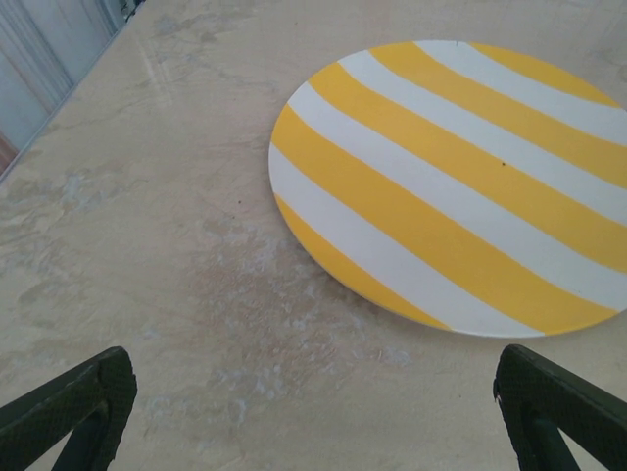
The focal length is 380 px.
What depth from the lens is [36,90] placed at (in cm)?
34.2

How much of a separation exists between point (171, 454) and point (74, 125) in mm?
255

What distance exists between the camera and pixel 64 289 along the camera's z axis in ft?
0.717

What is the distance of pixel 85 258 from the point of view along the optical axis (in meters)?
0.230

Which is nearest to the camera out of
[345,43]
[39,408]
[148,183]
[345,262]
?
[39,408]

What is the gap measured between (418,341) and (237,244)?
0.116 m

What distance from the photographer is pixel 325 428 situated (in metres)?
0.174

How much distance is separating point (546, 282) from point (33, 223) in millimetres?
311

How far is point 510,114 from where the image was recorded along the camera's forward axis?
0.279 metres

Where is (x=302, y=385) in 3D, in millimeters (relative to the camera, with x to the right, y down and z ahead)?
(-4, 74, 185)

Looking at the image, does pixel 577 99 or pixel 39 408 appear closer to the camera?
pixel 39 408

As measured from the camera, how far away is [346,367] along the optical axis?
189 mm

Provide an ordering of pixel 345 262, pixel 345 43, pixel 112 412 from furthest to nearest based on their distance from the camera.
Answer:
pixel 345 43, pixel 345 262, pixel 112 412

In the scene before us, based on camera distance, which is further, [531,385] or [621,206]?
[621,206]

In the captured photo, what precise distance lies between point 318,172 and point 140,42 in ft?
0.787

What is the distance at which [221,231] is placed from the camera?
237 mm

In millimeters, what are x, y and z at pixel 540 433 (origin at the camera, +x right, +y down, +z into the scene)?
(48, 41, 78)

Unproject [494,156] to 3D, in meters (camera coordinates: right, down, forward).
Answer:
(0.125, -0.052, 0.257)

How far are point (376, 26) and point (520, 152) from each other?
0.192m

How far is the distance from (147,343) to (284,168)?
132 mm

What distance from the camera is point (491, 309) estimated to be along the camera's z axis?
0.636 feet

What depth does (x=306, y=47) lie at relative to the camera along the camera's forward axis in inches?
13.51

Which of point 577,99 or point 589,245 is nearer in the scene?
point 589,245
